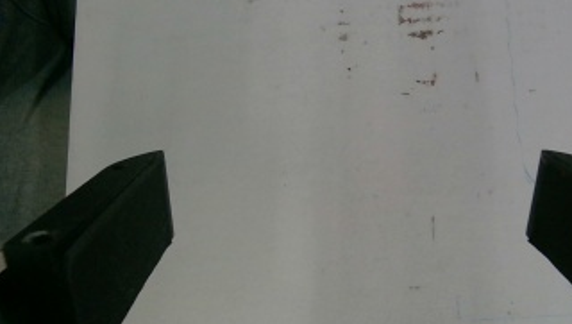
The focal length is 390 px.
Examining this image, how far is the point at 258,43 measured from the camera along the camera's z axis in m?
0.265

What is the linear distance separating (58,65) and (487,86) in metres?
0.428

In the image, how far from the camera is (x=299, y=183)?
256 mm

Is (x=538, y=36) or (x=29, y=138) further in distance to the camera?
(x=29, y=138)

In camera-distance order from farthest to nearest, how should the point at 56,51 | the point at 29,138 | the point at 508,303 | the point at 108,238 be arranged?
1. the point at 56,51
2. the point at 29,138
3. the point at 508,303
4. the point at 108,238

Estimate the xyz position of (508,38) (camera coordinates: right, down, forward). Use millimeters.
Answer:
(156, -86, 256)

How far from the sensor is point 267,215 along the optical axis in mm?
256

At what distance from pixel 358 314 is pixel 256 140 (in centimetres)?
12.9

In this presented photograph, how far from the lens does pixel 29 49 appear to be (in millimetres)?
416

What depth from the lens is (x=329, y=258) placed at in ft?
0.824

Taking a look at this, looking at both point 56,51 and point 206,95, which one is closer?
point 206,95

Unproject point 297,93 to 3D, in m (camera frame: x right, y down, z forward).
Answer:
(0.008, -0.046, 0.261)

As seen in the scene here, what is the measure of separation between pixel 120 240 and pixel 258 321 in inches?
7.59

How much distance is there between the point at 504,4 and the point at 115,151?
0.287 metres

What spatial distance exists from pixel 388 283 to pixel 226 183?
12.3cm

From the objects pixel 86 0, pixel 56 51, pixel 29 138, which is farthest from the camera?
pixel 56 51

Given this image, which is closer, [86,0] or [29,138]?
[86,0]

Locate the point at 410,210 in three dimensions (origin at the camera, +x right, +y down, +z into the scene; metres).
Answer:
(0.082, 0.032, 0.251)

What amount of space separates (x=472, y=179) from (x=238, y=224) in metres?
0.157

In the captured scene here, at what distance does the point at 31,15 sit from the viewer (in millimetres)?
416

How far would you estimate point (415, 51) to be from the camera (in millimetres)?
259

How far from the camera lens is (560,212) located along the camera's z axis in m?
0.081

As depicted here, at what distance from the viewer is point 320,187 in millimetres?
255
